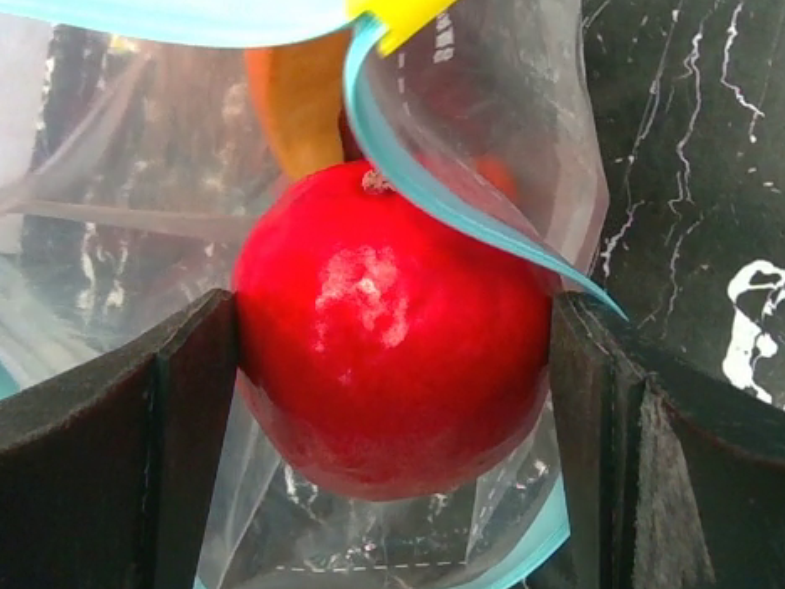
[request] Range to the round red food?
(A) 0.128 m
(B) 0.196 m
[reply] A
